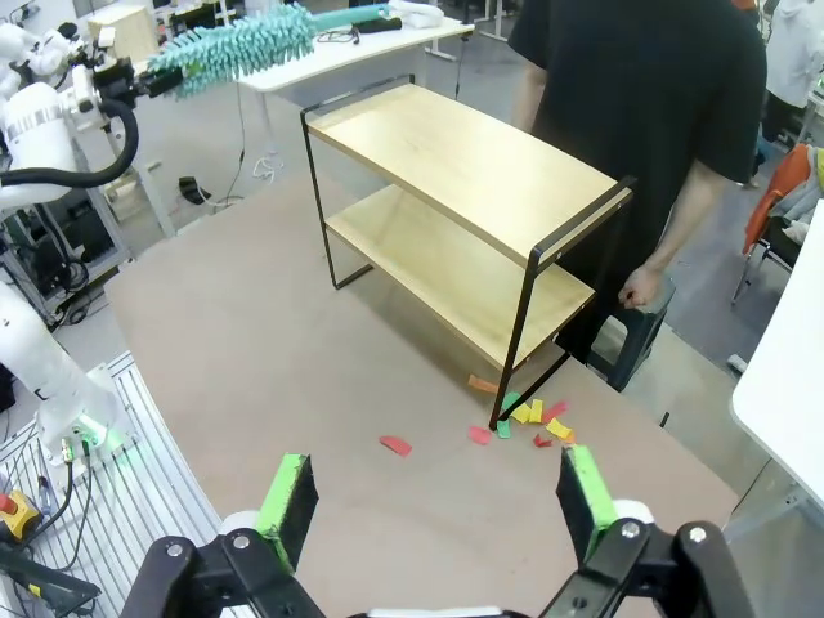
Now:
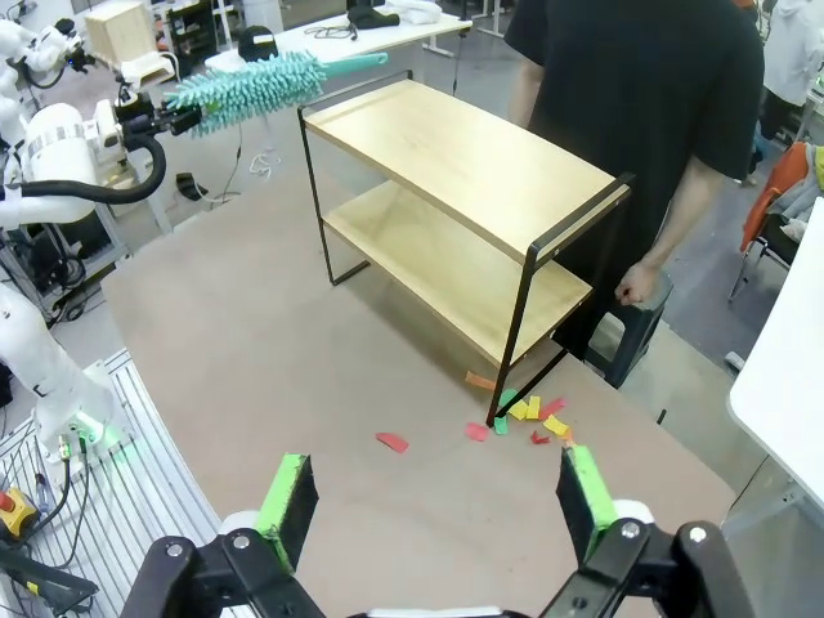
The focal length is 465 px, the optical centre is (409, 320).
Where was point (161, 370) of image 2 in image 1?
[164, 373]
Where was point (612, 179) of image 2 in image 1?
[614, 182]
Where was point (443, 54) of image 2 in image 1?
[445, 58]
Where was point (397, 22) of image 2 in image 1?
[399, 26]
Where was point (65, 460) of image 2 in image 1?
[67, 463]
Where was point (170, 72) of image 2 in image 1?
hidden
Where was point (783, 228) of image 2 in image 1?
[785, 230]
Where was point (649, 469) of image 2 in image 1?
[652, 472]
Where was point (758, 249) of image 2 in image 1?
[761, 251]
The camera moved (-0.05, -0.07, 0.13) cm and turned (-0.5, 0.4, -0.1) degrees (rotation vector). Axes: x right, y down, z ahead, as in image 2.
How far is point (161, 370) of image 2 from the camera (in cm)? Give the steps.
In image 1: (164, 373)
Lens distortion: too large to triangulate
Depth ≈ 75.6 cm
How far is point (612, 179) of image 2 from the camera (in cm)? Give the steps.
In image 1: (614, 182)
Lens distortion: too large to triangulate
Depth ≈ 50.4 cm
